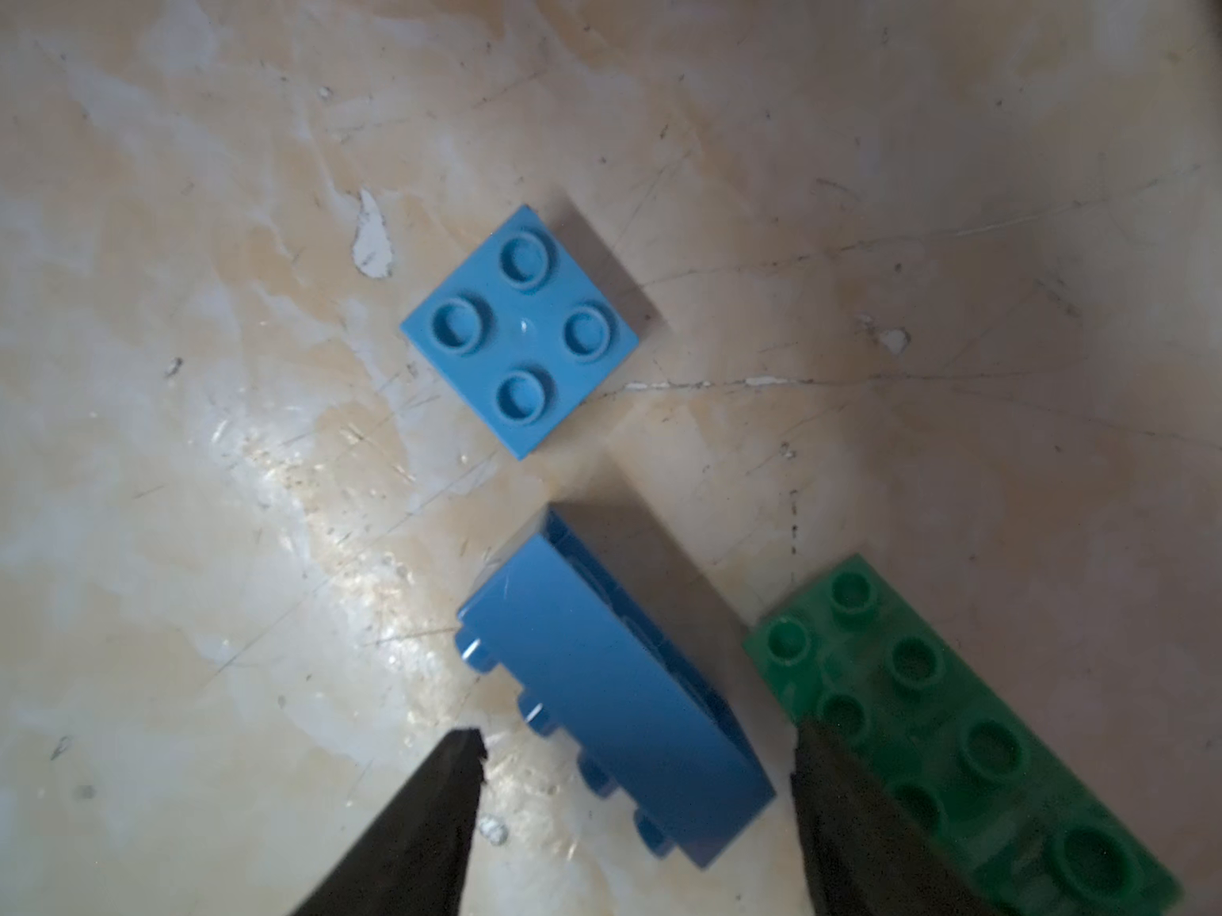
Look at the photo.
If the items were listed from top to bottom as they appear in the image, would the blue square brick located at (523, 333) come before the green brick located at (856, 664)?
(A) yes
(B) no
(A)

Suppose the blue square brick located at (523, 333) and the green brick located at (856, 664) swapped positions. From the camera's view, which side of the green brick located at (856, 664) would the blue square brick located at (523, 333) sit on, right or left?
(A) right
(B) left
(A)

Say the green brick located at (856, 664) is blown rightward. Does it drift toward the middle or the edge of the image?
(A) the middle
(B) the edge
(B)

